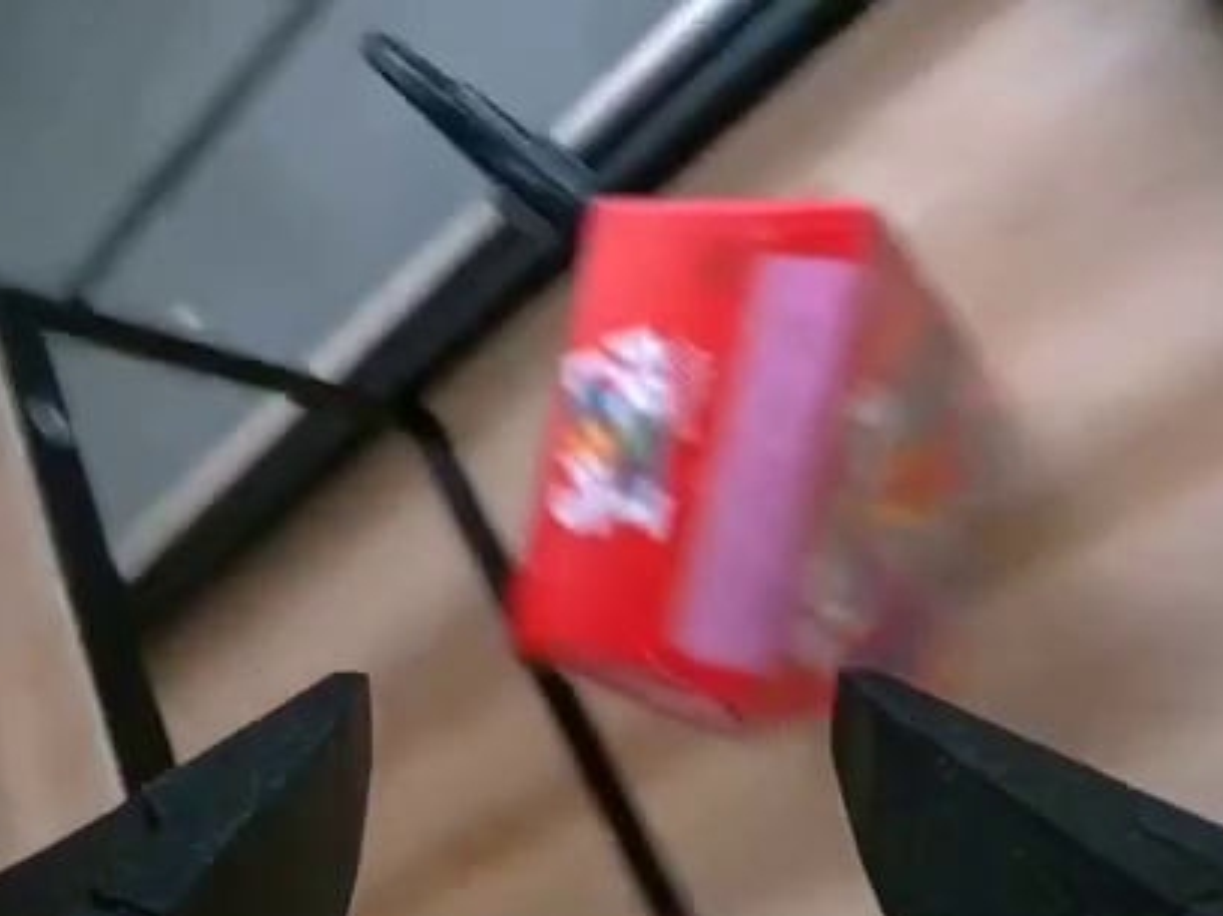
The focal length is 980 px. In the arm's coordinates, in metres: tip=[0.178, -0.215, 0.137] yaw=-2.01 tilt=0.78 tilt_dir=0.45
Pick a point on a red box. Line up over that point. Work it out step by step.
Red box: pixel (758, 482)
Going straight down, the gripper lands at: (737, 695)
Error right in the image ≈ 0.003 m
Error up in the image ≈ 0.029 m
Image right, in the arm's axes = (cos(yaw), sin(yaw)) = (cos(-2.01), sin(-2.01)) = (-0.425, -0.905)
Image up, in the arm's axes = (-sin(yaw), cos(yaw)) = (0.905, -0.425)
Move = error right × image right + error up × image up = 0.003 × (-0.425, -0.905) + 0.029 × (0.905, -0.425) = (0.025, -0.015) m
New position = tip + move = (0.178, -0.215) + (0.025, -0.015) = (0.203, -0.230) m
Distance to move = √(0.025² + (-0.015)²) = 0.029 m
Already lined up (within 0.02 m)? 0.029 ≥ 0.02, so no
